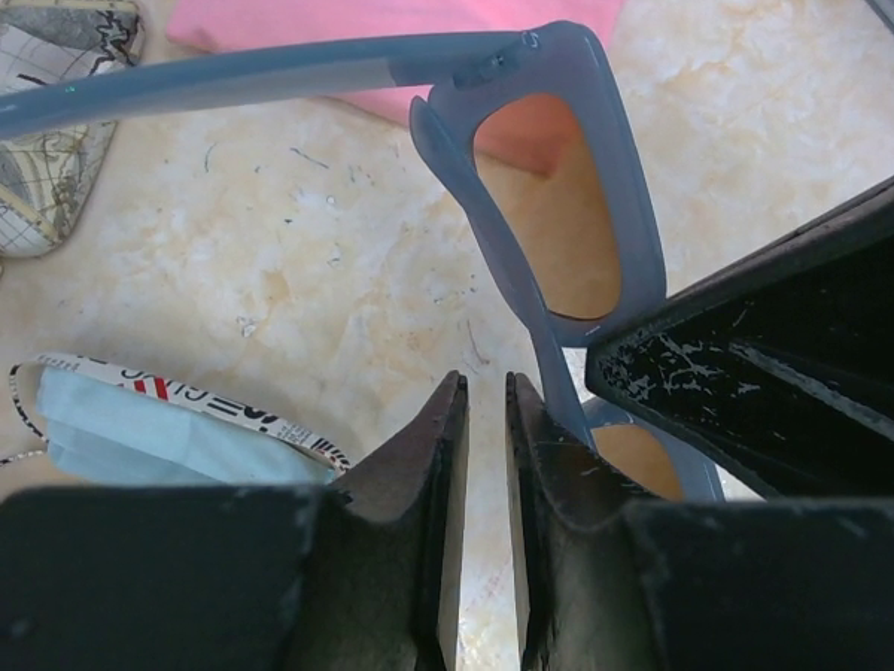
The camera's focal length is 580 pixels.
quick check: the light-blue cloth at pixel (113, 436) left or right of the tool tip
Left.
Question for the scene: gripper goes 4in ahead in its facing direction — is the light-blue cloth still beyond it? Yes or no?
No.
